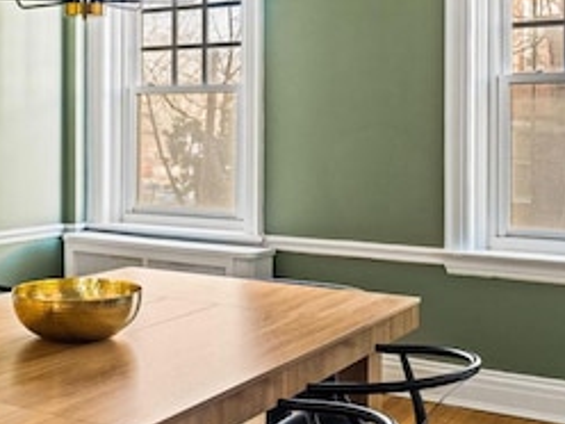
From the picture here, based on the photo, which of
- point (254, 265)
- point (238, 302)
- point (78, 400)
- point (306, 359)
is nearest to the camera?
point (78, 400)

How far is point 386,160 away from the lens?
4442 millimetres

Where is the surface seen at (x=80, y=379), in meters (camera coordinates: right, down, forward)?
(-0.44, 0.36, 1.95)

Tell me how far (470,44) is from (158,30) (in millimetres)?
1877

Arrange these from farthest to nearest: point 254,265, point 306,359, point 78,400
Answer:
point 254,265 > point 306,359 > point 78,400

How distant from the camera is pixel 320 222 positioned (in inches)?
183

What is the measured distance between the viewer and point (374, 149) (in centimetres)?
447

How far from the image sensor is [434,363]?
438cm

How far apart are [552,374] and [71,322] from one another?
2.59m

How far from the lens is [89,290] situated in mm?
2616

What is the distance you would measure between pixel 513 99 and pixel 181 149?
1879mm

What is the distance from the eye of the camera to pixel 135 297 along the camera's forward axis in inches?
92.0

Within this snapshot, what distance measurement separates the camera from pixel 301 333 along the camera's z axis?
242cm

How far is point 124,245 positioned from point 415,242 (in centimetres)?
159

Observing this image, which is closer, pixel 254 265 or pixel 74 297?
pixel 74 297

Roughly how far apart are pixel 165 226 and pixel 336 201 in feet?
3.60

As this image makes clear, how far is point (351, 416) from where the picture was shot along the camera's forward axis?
183cm

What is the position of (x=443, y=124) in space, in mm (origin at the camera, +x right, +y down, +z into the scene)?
(737, -406, 4274)

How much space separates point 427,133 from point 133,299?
2.34 meters

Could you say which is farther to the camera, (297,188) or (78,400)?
(297,188)

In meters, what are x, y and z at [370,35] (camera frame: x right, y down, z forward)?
(0.42, -0.85, 4.43)

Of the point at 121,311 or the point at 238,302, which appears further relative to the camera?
the point at 238,302

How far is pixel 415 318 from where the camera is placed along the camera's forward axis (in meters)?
2.86
